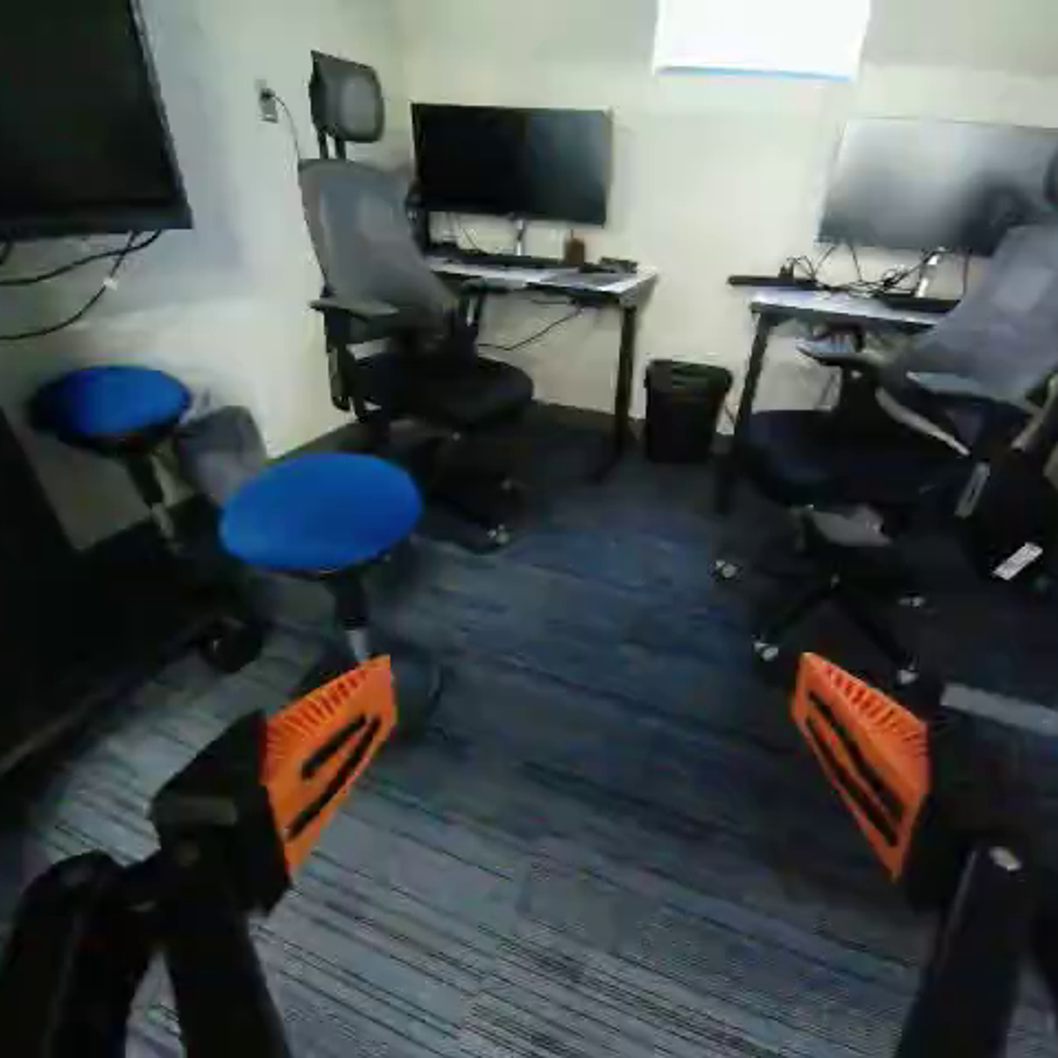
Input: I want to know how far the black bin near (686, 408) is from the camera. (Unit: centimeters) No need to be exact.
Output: About 233 cm
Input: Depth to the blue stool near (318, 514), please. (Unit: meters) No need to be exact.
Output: About 0.90 m
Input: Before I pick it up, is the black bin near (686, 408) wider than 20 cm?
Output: Yes
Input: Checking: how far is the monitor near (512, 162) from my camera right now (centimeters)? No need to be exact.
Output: About 208 cm
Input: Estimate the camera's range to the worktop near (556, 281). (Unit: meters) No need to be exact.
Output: About 1.98 m
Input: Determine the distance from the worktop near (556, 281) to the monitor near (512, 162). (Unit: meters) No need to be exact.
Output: About 0.57 m
